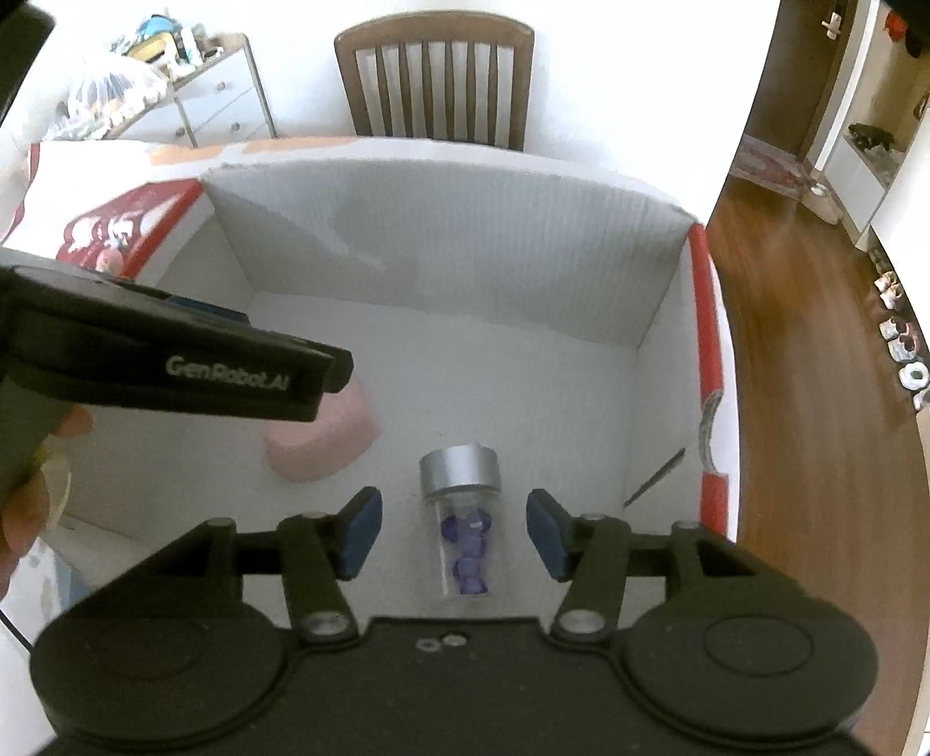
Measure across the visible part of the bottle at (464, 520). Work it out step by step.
Actual size: about 3.5 cm
Edges: (426, 525), (498, 517)
Size in the image = sqrt((498 - 426)^2 + (525 - 517)^2) = 72 px
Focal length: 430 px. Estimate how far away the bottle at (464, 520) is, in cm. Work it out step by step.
Distance = focal length * actual size / size in the image = 430 * 3.5 / 72 = 20.9 cm
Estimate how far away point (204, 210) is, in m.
0.21
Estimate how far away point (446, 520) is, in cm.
19.4
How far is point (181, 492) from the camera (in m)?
0.23
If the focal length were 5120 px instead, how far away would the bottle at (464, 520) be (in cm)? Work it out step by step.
Distance = focal length * actual size / size in the image = 5120 * 3.5 / 72 = 248.9 cm
